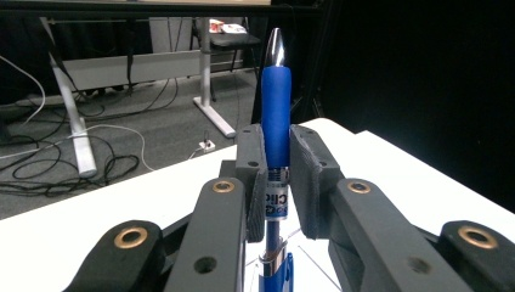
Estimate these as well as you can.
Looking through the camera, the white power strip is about 146.2 centimetres away.
